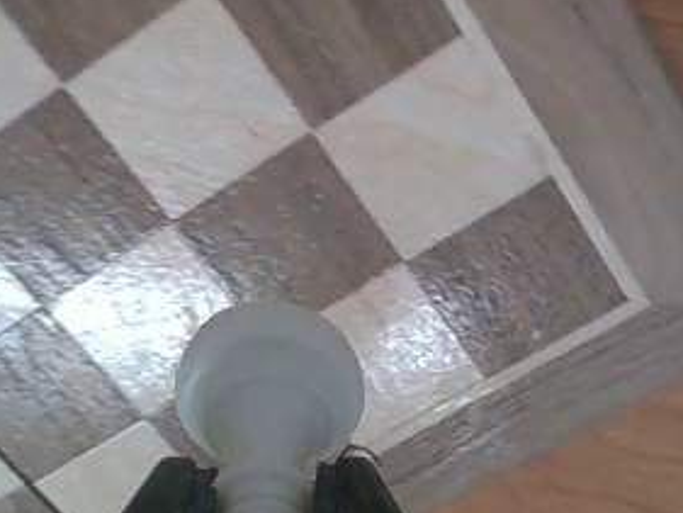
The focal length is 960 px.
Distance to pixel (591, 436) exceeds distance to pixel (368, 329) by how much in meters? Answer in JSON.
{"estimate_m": 0.048}
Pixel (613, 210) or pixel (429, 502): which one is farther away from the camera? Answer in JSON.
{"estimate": "pixel (429, 502)"}
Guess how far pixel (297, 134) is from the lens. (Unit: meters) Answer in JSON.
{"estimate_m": 0.162}
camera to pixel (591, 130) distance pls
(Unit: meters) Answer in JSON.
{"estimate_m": 0.167}
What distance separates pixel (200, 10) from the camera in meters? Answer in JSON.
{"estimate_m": 0.151}
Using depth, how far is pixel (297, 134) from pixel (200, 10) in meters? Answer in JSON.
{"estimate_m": 0.027}
